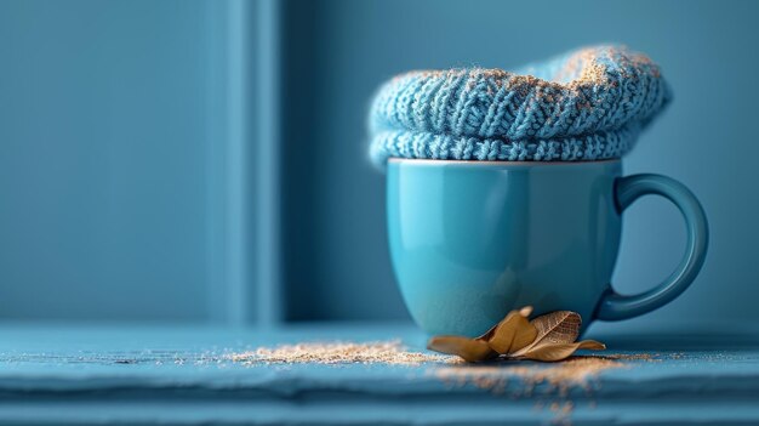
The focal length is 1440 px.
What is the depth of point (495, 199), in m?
0.534
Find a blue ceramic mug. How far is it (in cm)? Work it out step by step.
Pixel: (523, 239)
Edges: (389, 239), (707, 239)
Size in pixels = 707 - 389 = 318 px
Physical size: about 12.0 cm
Distance = focal length * physical size / size in pixels = 1440 * 12.0 / 318 = 54.3 cm
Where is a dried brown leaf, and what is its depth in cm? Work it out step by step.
Pixel: (559, 350)
Edges: (514, 356), (604, 345)
Size in pixels = sqrt((604 - 514)^2 + (356 - 345)^2) = 91 px
Physical size: about 3.3 cm
Distance = focal length * physical size / size in pixels = 1440 * 3.3 / 91 = 52.2 cm
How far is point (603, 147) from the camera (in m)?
0.541
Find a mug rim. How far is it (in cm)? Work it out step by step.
Pixel: (495, 162)
Edges: (388, 162), (621, 162)
Size in pixels = 621 - 388 = 233 px
Physical size: about 8.8 cm
Distance = focal length * physical size / size in pixels = 1440 * 8.8 / 233 = 54.4 cm
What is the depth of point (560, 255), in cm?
54.1
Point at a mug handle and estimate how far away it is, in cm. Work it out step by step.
Pixel: (689, 260)
Edges: (643, 313), (674, 180)
Size in pixels = sqrt((674 - 643)^2 + (313 - 180)^2) = 137 px
Physical size: about 5.3 cm
Distance = focal length * physical size / size in pixels = 1440 * 5.3 / 137 = 55.7 cm
